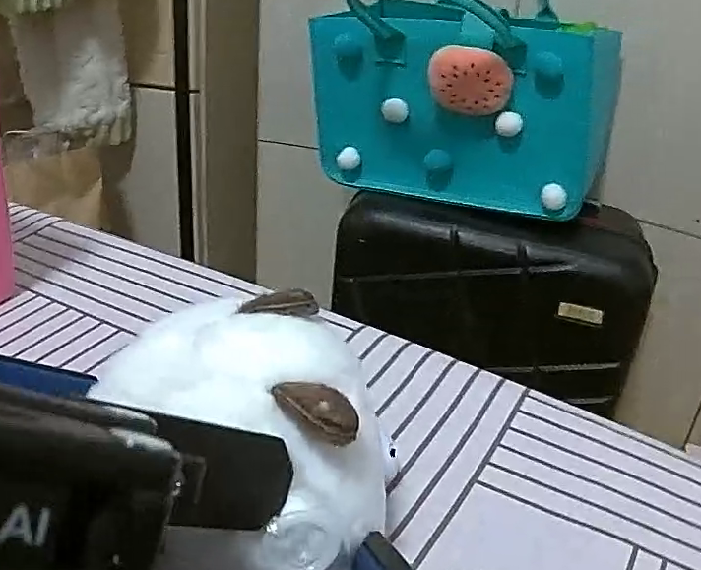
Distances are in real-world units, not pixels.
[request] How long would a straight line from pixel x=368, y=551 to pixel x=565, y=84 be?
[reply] 62.5 cm
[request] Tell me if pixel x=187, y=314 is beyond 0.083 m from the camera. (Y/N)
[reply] Y
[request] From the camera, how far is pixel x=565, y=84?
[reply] 66.8 cm
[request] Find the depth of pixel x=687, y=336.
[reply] 90.0 cm
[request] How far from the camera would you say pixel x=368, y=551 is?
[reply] 13.0 cm
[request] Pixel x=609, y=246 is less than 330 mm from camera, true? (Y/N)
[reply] N
